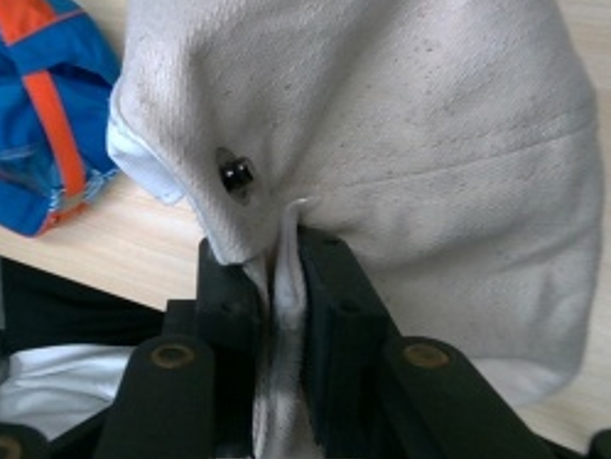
What's the camera's distance to the surface at (337,109)? Give it in millimetres. Leave out the unit.
Answer:
120
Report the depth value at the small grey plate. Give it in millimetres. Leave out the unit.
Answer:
not in frame
Tell me the distance from the viewpoint to the small dark metal eyelet. Give it in millimetres. Leave out the unit.
Answer:
90
